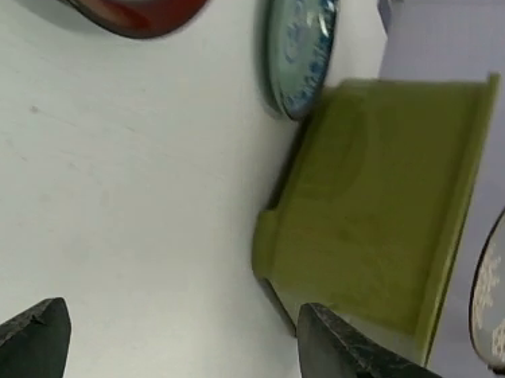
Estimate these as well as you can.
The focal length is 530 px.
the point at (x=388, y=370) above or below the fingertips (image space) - below
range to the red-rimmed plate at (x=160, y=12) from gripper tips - 0.181 m
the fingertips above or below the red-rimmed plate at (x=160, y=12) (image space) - below
